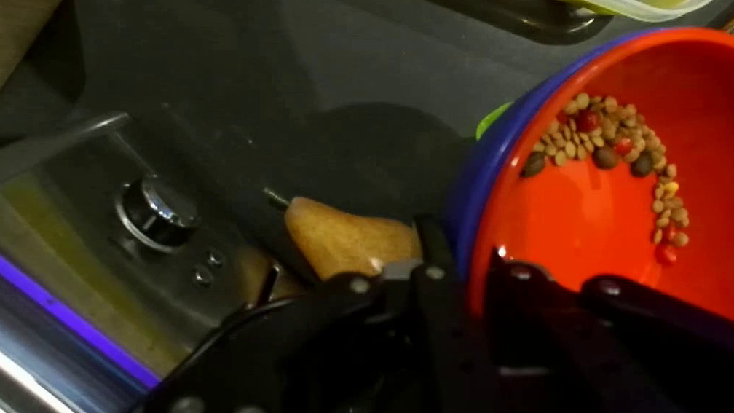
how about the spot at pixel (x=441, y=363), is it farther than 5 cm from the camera Yes.
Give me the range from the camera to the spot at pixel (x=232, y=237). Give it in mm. 299 mm.
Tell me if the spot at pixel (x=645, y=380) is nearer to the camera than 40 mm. No.
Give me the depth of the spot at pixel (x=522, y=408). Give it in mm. 88 mm.
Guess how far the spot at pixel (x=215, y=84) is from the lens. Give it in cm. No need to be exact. 33 cm.
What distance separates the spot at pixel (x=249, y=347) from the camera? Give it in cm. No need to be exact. 10 cm.
